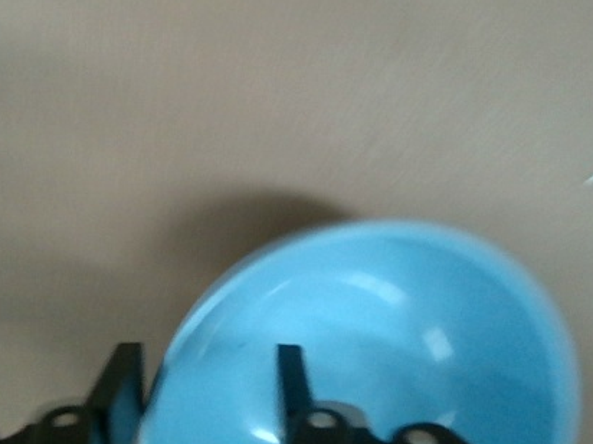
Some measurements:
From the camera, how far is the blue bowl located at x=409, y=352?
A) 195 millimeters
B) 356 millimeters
A
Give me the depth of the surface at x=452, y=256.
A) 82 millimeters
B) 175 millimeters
B
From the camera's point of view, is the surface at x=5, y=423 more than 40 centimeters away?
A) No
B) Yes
A
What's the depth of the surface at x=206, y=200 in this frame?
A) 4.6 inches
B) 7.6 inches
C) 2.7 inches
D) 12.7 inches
B
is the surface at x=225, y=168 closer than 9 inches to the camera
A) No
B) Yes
B
